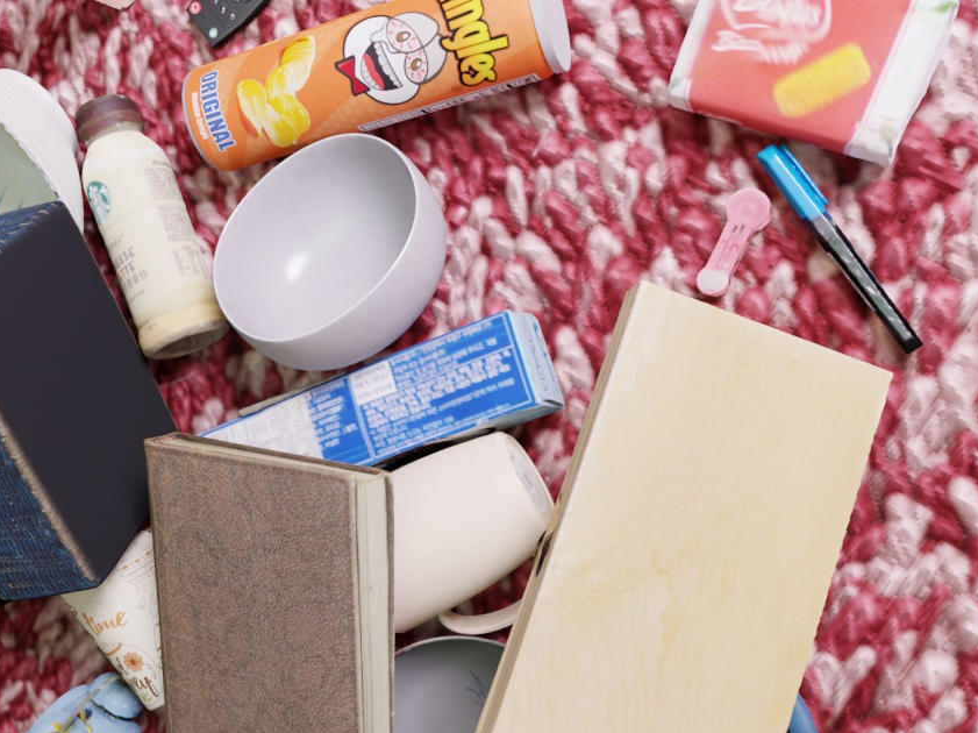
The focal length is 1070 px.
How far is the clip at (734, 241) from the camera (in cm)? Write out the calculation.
Edge pixels: (757, 189), (713, 297)
Real size across the line of sight ≈ 6.0 cm
Apparent size = √((757 − 713)² + (297 − 189)²) = 117 px
Depth = focal length × real size ÷ apparent size = 1070 × 6.0 ÷ 117 = 54.9 cm
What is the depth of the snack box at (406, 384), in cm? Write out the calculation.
Edge pixels: (204, 437), (536, 319)
Real size across the line of sight ≈ 20.3 cm
Apparent size = √((536 − 204)² + (437 − 319)²) = 352 px
Depth = focal length × real size ÷ apparent size = 1070 × 20.3 ÷ 352 = 61.7 cm
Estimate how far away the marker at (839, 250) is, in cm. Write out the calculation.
Edge pixels: (767, 147), (915, 349)
Real size across the line of sight ≈ 12.3 cm
Apparent size = √((915 − 767)² + (349 − 147)²) = 250 px
Depth = focal length × real size ÷ apparent size = 1070 × 12.3 ÷ 250 = 52.6 cm
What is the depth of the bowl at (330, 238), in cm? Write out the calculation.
Edge pixels: (328, 136), (328, 369)
Real size across the line of sight ≈ 13.0 cm
Apparent size = 369 − 136 = 233 px
Depth = focal length × real size ÷ apparent size = 1070 × 13.0 ÷ 233 = 59.7 cm
